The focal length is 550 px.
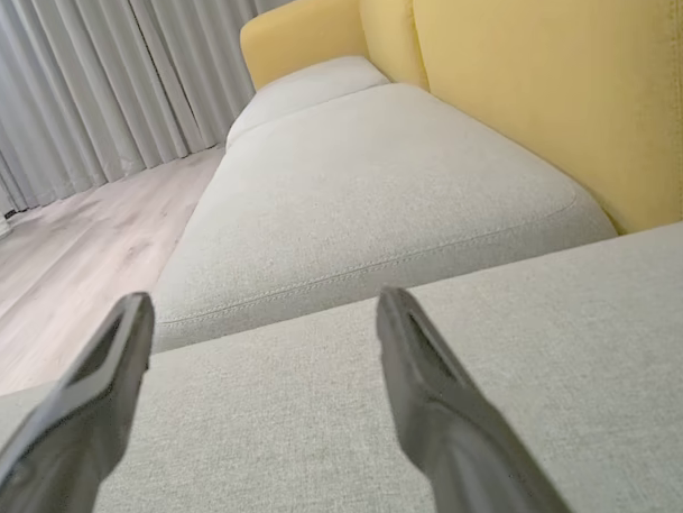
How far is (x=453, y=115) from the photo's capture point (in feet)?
3.36

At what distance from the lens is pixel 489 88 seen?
99.8 cm

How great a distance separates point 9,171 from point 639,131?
13.369 feet

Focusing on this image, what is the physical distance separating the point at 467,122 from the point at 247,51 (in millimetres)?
2251

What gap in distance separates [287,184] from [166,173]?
2.66 metres

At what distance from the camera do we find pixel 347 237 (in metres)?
0.65

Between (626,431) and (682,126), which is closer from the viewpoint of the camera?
(626,431)

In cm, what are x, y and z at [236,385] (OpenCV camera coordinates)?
(-7.4, 9.1, 38.4)

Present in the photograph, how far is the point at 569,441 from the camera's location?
0.883ft

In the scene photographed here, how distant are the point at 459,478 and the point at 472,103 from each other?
3.704 feet

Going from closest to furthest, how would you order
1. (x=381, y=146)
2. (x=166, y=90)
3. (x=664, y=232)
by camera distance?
(x=664, y=232) → (x=381, y=146) → (x=166, y=90)

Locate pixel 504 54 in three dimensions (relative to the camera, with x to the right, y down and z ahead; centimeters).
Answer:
(24.3, -30.6, 89.0)

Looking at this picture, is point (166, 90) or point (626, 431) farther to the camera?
point (166, 90)

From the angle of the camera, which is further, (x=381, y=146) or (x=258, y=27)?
(x=258, y=27)

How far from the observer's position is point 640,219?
0.62m

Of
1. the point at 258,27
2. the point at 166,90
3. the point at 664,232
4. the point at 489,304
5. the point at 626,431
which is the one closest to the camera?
the point at 626,431

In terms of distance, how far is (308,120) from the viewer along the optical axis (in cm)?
134.8

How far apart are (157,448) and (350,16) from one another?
2.63 metres

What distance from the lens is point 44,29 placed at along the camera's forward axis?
131.39 inches

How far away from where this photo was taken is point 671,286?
0.37 m

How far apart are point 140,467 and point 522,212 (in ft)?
1.53

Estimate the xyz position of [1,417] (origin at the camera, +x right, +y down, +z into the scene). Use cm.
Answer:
(-29.8, 14.2, 44.8)

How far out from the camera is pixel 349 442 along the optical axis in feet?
0.98
